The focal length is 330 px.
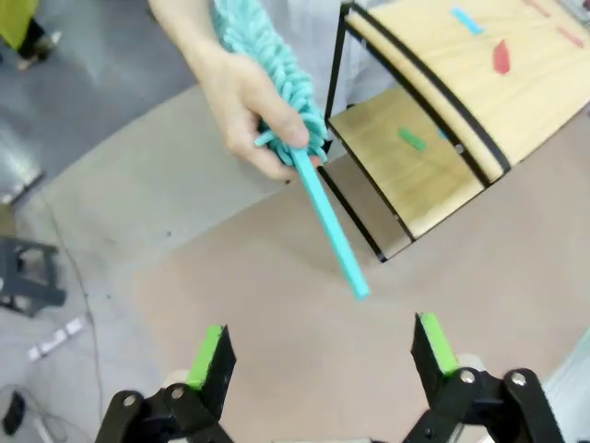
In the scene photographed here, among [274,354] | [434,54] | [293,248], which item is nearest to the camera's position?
[434,54]

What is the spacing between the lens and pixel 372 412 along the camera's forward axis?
1.583ft

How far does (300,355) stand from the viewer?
1.668 feet

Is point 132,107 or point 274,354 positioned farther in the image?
point 132,107

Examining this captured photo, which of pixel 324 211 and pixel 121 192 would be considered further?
pixel 121 192

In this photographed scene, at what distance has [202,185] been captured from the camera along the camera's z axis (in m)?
1.564

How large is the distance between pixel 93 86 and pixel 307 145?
7.272 ft

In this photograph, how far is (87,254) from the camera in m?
1.464

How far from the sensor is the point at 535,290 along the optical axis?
537 mm

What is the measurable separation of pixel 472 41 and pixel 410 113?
0.183 meters

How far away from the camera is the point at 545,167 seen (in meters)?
0.615

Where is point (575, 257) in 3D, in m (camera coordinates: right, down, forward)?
(0.609, 0.066, 0.557)

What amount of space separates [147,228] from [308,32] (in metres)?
1.280

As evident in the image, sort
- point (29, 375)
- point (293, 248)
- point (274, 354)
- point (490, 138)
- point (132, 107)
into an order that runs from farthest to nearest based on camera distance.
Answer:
point (132, 107)
point (29, 375)
point (293, 248)
point (274, 354)
point (490, 138)

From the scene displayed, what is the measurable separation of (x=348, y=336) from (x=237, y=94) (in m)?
0.406

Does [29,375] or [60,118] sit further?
[60,118]

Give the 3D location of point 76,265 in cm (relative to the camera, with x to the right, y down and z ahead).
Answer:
(-114.0, 19.5, 144.5)

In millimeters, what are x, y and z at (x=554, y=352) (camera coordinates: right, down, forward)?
(515, 252, 502)

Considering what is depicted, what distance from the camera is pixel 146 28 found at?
1796 mm

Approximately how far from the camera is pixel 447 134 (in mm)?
244

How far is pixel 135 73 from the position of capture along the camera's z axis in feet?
5.849

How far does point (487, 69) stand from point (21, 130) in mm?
2663

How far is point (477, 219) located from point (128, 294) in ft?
4.756
